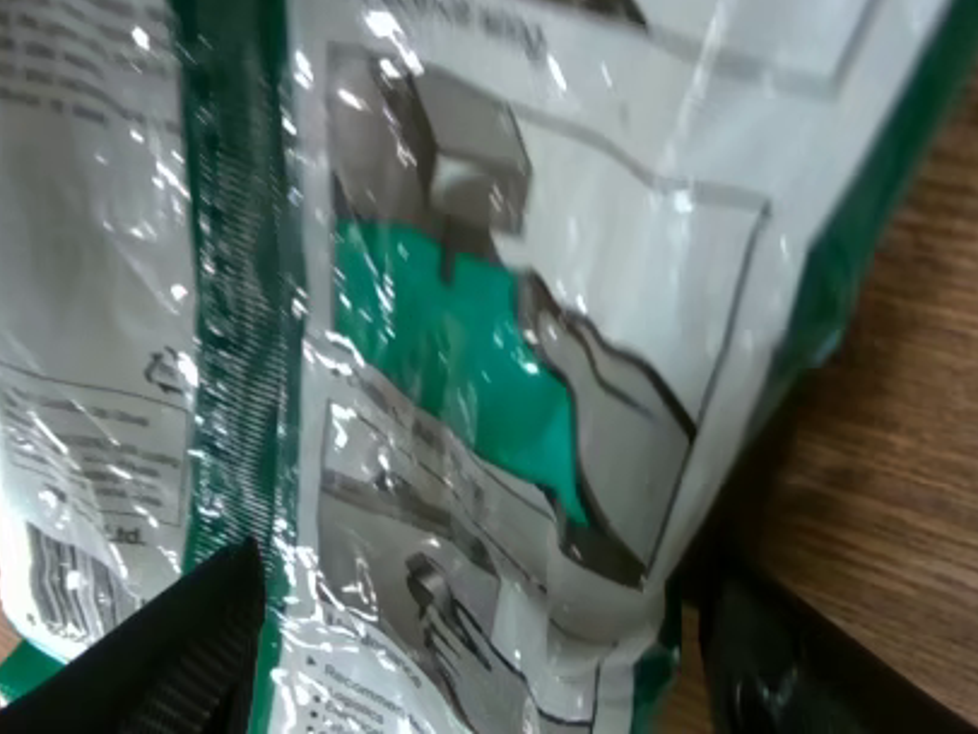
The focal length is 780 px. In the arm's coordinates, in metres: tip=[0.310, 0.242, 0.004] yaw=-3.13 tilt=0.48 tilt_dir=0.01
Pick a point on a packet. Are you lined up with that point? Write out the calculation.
Packet: at (405, 316)
Where the gripper would land: (483, 580)
Error right in the image ≈ -0.012 m
Error up in the image ≈ 0.032 m
Image right, in the arm's axes = (cos(yaw), sin(yaw)) = (cos(-3.13), sin(-3.13)) = (-1.000, -0.012)
Image up, in the arm's axes = (-sin(yaw), cos(yaw)) = (0.012, -1.000)
Move = error right × image right + error up × image up = -0.012 × (-1.000, -0.012) + 0.032 × (0.012, -1.000) = (0.012, -0.032) m
New position = tip + move = (0.310, 0.242) + (0.012, -0.032) = (0.322, 0.210) m
Length of the move = √(0.012² + (-0.032)²) = 0.034 m
Lined up (within 0.02 m)? 0.034 ≥ 0.02, so no
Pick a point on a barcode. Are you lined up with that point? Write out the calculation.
Barcode: at (85, 602)
Where the gripper would land: (483, 580)
Error right in the image ≈ -0.082 m
Error up in the image ≈ -0.041 m
Image right, in the arm's axes = (cos(yaw), sin(yaw)) = (cos(-3.13), sin(-3.13)) = (-1.000, -0.012)
Image up, in the arm's axes = (-sin(yaw), cos(yaw)) = (0.012, -1.000)
Move = error right × image right + error up × image up = -0.082 × (-1.000, -0.012) + (-0.041) × (0.012, -1.000) = (0.082, 0.042) m
New position = tip + move = (0.310, 0.242) + (0.082, 0.042) = (0.392, 0.284) m
Length of the move = √(0.082² + 0.042²) = 0.092 m
Lined up (within 0.02 m)? 0.092 ≥ 0.02, so no
